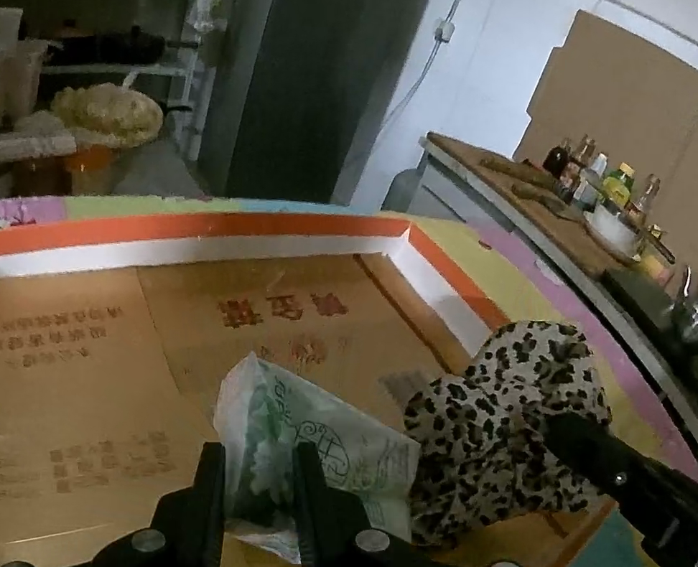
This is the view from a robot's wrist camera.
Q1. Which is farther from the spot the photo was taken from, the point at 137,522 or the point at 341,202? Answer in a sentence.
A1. In terms of distance to the camera, between the point at 137,522 and the point at 341,202 the larger belongs to the point at 341,202.

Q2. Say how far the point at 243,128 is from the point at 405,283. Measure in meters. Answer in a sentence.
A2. The 3D distance between the point at 243,128 and the point at 405,283 comes to 1.621 meters.

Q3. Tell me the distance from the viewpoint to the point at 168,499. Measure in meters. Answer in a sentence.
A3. In camera coordinates, the point at 168,499 has a depth of 0.083 meters.

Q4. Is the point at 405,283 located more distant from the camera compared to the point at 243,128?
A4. no

